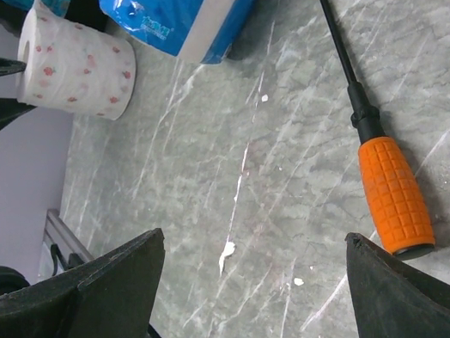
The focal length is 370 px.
Input: Is the white paper towel roll's width under 220 mm? Yes or no?
Output: Yes
Input: Tell me how far into the scene the white paper towel roll sits, measured from the camera. In mm, please. Just the number.
Output: 436
Input: how far away is the screwdriver from the camera in this shot
In mm, please. Just the number.
Output: 182
Input: Kindly provide the distance between the white paper towel roll near (76, 77) and the screwdriver near (395, 201). In mm, please. Just the number.
Output: 407
